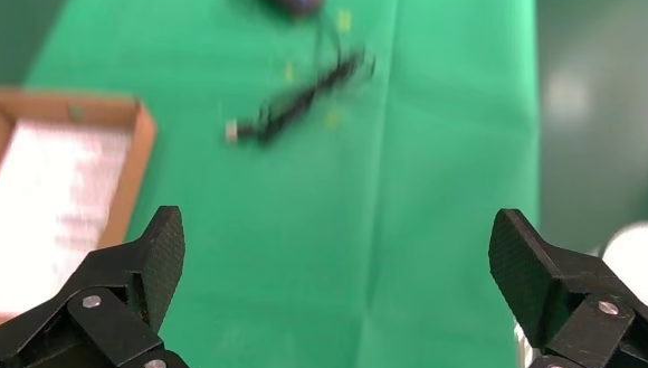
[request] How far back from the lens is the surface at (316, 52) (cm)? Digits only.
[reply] 55.8
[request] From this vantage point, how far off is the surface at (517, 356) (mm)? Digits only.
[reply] 405
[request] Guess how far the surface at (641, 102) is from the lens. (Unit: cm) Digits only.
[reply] 51.7
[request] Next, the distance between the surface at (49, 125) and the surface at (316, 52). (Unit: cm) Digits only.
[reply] 30.5
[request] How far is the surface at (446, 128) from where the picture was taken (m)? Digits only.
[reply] 0.506
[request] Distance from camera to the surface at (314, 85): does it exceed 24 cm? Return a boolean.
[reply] True
